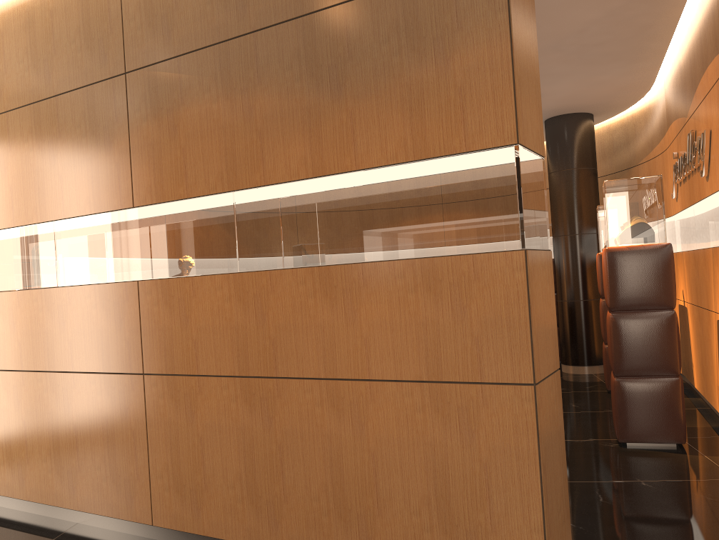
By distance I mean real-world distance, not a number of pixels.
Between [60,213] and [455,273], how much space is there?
2.55 metres

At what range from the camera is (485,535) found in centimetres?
251

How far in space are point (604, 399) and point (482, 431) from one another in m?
4.46

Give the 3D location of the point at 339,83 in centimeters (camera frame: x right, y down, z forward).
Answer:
(-9, -83, 281)

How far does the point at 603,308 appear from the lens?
670 centimetres

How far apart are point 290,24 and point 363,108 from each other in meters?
0.58

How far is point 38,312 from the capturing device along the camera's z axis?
3933 millimetres

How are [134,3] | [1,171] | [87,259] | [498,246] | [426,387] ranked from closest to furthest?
1. [498,246]
2. [426,387]
3. [134,3]
4. [87,259]
5. [1,171]

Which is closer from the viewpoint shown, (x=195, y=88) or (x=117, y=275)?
(x=195, y=88)

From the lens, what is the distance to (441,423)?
2599 millimetres

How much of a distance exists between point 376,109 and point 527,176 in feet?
2.32

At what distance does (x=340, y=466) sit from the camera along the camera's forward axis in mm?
2847

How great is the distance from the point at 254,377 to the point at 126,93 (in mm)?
1742

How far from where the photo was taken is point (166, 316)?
3.38 meters

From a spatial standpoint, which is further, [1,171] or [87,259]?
[1,171]

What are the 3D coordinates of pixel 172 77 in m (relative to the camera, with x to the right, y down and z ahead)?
(-0.98, -1.01, 3.32)

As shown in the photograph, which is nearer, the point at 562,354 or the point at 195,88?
the point at 195,88

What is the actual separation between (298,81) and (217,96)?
49cm

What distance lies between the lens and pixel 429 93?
260 cm

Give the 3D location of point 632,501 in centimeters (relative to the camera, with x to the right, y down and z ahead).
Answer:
(158, 133, 365)

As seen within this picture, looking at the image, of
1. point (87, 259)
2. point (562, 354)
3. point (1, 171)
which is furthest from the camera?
point (562, 354)

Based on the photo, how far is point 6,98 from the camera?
4.06 meters

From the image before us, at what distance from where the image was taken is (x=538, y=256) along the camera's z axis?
2.56m
